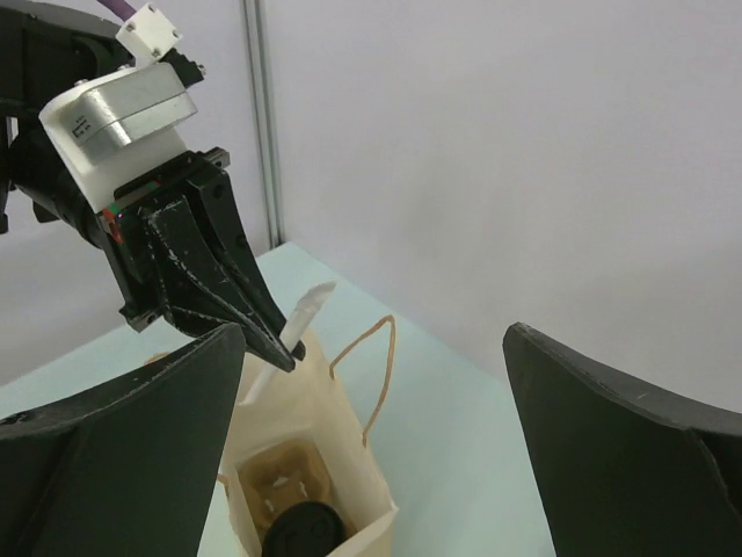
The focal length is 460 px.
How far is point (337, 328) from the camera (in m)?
0.839
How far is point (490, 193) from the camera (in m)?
0.610
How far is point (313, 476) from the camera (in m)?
0.584
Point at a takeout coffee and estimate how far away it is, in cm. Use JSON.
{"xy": [304, 533], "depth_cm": 45.6}
